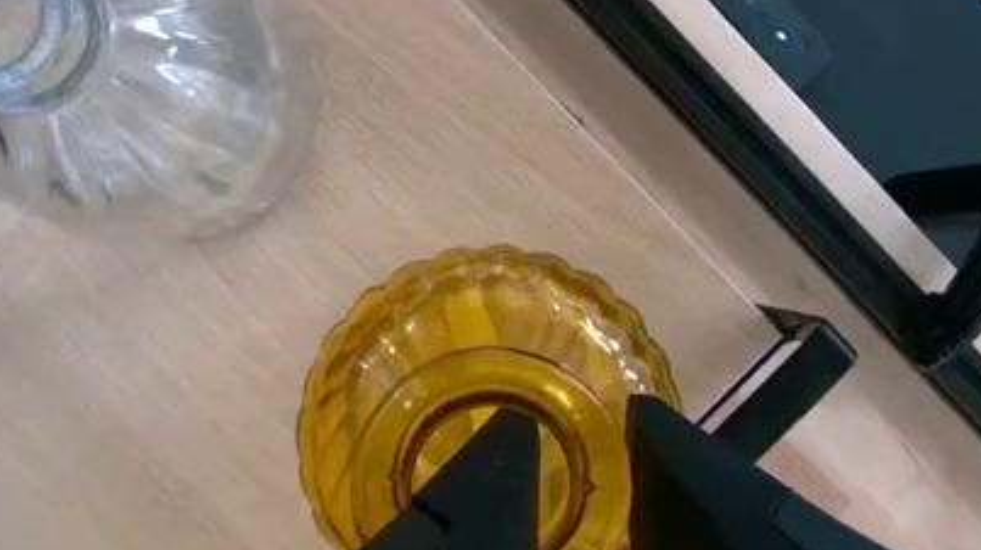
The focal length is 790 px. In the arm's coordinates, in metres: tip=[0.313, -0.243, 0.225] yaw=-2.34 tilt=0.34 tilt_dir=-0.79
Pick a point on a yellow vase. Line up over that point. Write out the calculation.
Yellow vase: at (492, 329)
Spot straight below the gripper: (582, 432)
Offset right in the picture ≈ -0.012 m
Offset up in the picture ≈ 0.014 m
Picture right, in the arm's axes = (cos(yaw), sin(yaw)) = (cos(-2.34), sin(-2.34)) = (-0.696, -0.718)
Picture up, in the arm's axes = (-sin(yaw), cos(yaw)) = (0.718, -0.696)
Move = offset right × picture right + offset up × picture up = -0.012 × (-0.696, -0.718) + 0.014 × (0.718, -0.696) = (0.018, -0.001) m
Goal = tip + move = (0.313, -0.243) + (0.018, -0.001) = (0.331, -0.244) m
Length of the move = √(0.018² + (-0.001)²) = 0.018 m
Lined up already (within 0.02 m)? 0.018 < 0.02, so yes
